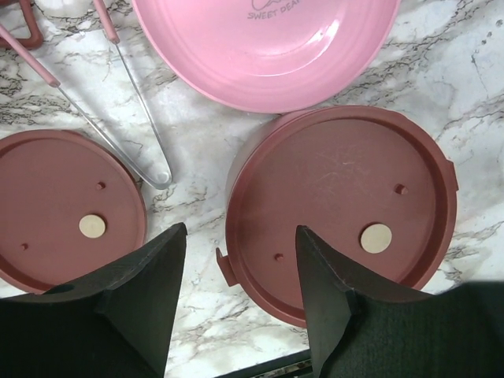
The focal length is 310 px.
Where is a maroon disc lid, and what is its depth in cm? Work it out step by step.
Location: (354, 173)
Edges: (227, 244), (453, 170)
Span in pixels = sqrt((453 - 227)^2 + (244 - 170)^2) = 238 px
Actual span: about 14.8 cm
Depth = focal length * actual span / span in pixels = 310 * 14.8 / 238 = 19.3 cm
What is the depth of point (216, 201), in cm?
27.9
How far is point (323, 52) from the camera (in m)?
0.253
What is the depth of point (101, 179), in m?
0.253
